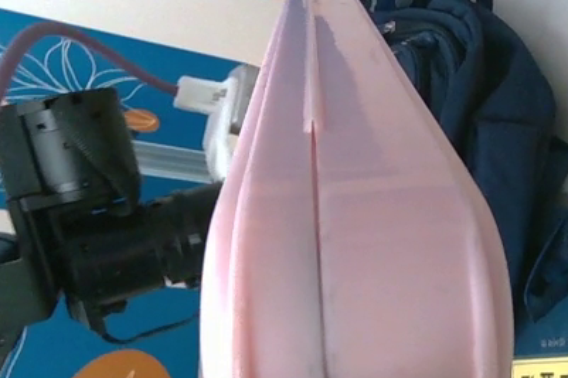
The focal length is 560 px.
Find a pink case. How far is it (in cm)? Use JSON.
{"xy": [351, 234], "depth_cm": 5.8}
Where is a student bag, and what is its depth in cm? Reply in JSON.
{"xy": [493, 91], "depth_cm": 35.3}
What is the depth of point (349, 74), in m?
0.078
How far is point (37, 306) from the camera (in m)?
0.301
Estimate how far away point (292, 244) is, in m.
0.057
